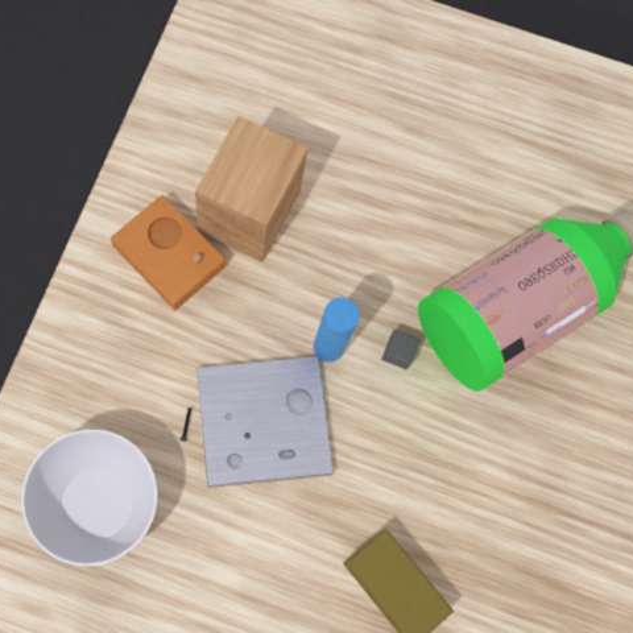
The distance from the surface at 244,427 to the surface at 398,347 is 115 mm.
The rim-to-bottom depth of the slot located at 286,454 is 8 mm.
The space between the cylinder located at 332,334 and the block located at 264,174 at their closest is 65 mm.
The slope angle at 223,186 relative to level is 0 degrees.
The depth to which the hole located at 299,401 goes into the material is 7 mm.
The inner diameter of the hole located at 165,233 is 24 mm.
